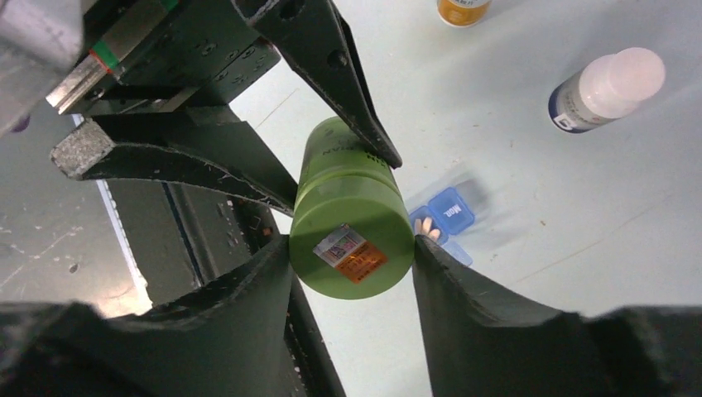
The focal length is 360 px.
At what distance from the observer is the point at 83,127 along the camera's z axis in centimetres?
10.0

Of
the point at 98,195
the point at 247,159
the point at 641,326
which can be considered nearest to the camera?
the point at 641,326

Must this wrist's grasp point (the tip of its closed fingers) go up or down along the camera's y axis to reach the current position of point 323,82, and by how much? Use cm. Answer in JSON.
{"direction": "up", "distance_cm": 6.0}

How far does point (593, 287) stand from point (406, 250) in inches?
11.28

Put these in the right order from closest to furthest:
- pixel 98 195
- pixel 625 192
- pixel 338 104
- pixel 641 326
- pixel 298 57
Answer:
pixel 641 326 < pixel 298 57 < pixel 338 104 < pixel 625 192 < pixel 98 195

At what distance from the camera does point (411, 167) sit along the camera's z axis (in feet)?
1.146

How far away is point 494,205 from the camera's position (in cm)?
34.0

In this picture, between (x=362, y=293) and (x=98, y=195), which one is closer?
(x=362, y=293)

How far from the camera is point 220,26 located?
10.8 centimetres

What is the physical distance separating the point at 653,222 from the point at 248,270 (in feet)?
1.250

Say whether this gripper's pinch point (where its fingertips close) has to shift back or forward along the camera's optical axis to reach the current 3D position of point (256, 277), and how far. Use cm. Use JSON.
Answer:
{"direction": "back", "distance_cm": 5.4}

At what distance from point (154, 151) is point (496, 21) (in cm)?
34.5

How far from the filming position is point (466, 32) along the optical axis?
34.7cm

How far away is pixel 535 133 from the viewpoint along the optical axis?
0.338m

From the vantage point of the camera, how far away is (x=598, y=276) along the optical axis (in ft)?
1.080

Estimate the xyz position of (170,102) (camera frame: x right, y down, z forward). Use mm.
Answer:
(-71, -38, 138)

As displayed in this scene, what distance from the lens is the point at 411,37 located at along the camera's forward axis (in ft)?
1.156

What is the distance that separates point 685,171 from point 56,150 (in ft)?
1.478

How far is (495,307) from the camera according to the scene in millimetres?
74

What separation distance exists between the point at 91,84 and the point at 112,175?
2.9 centimetres

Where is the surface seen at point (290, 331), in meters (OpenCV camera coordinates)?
(-0.065, 0.135, 0.365)

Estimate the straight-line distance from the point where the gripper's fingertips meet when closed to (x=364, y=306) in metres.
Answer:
0.220

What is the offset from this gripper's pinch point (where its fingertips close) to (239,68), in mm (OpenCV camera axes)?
(-48, -73, 1)

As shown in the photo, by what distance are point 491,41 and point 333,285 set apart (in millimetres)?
310

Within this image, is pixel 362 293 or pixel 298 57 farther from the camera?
pixel 362 293

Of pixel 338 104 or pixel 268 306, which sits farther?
pixel 338 104

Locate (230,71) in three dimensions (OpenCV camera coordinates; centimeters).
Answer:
(-5.1, -5.3, 14.6)
